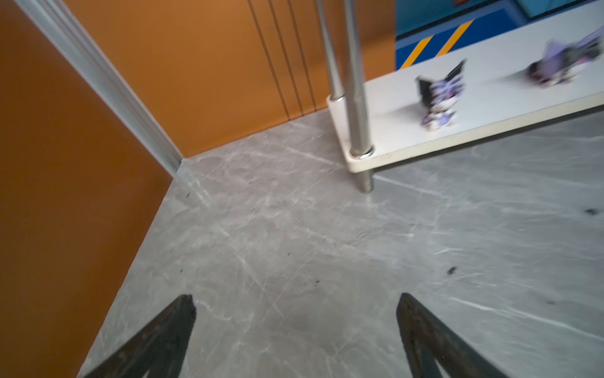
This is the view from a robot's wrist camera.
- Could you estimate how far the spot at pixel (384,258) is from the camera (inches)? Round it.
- The spot at pixel (384,258) sits about 9 inches away.
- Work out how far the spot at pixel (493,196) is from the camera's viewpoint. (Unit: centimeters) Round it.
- I'd estimate 24 centimeters.
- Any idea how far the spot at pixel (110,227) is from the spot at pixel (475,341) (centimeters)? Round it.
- That's roughly 54 centimeters.
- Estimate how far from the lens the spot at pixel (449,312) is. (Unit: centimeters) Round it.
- Looks like 19 centimeters.
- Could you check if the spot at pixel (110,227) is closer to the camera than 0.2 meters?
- No.
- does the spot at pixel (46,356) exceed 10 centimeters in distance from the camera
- Yes.
